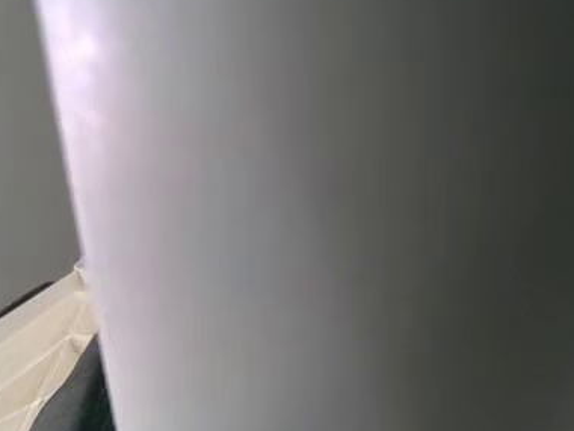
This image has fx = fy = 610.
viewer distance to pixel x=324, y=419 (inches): 2.0
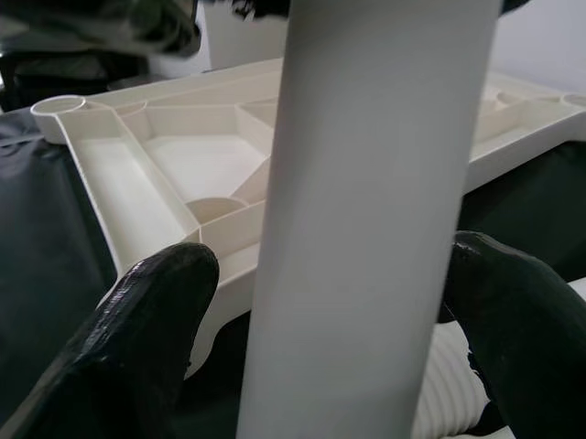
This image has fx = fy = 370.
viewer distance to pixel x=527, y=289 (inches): 2.7
